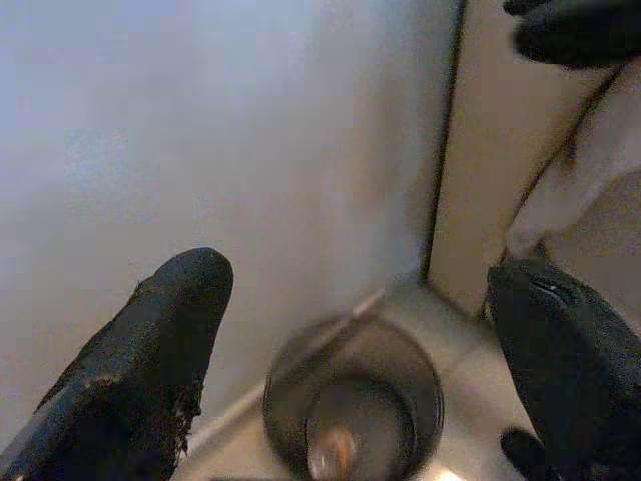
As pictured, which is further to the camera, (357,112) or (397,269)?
(397,269)

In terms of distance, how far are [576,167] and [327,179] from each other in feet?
0.90

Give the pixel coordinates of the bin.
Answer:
(350, 401)

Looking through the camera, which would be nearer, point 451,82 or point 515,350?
point 515,350

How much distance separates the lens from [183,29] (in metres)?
0.27

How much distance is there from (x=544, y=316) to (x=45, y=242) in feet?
1.09

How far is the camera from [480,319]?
84.0cm

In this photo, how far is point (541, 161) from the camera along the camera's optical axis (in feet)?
1.59

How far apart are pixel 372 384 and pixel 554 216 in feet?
1.44

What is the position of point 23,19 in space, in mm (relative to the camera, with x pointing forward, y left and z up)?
(213, 157, 117)

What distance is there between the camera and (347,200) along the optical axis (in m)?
0.52

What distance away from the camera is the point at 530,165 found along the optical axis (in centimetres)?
49.9

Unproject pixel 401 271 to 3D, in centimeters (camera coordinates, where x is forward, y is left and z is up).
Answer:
(80.3, -15.0, -5.6)

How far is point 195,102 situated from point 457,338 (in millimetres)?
708

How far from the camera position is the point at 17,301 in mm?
314

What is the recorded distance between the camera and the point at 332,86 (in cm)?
38.0

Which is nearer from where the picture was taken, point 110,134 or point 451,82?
point 110,134

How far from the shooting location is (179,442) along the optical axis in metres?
0.07
